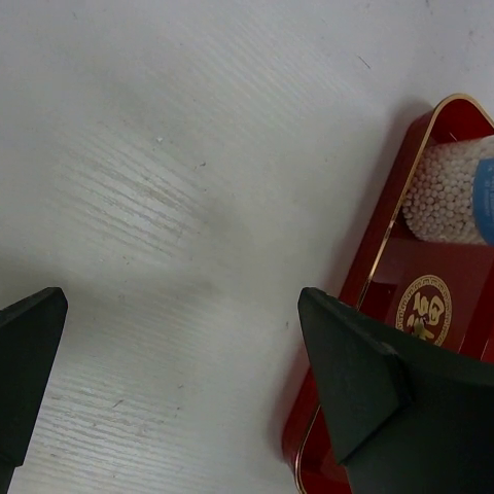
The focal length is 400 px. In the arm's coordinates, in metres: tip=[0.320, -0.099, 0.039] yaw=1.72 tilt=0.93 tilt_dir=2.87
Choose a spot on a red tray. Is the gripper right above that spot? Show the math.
Red tray: pixel (469, 290)
Where the gripper would land: (152, 288)
Offset right in the image ≈ 0.232 m
Offset up in the image ≈ -0.019 m
Image right, in the arm's axes = (cos(yaw), sin(yaw)) = (cos(1.72), sin(1.72)) = (-0.149, 0.989)
Image up, in the arm's axes = (-sin(yaw), cos(yaw)) = (-0.989, -0.149)
Move = offset right × image right + offset up × image up = 0.232 × (-0.149, 0.989) + (-0.019) × (-0.989, -0.149) = (-0.016, 0.232) m
New position = tip + move = (0.320, -0.099) + (-0.016, 0.232) = (0.304, 0.133) m
Length of the move = √((-0.016)² + 0.232²) = 0.233 m
Lined up (within 0.02 m)? 0.233 ≥ 0.02, so no
